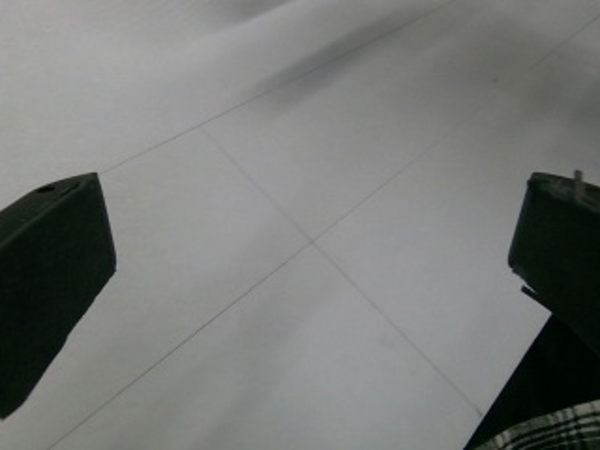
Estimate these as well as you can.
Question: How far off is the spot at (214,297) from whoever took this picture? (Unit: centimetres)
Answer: Approximately 17.8cm.

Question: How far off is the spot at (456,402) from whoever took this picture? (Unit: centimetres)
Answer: Approximately 17.9cm.

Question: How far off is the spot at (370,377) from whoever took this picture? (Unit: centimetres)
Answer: Approximately 17.6cm.

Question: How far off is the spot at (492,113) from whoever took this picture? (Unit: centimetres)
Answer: Approximately 29.2cm.

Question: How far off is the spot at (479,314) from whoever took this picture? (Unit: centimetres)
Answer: Approximately 20.5cm.

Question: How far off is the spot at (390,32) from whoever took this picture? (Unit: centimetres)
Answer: Approximately 31.7cm.

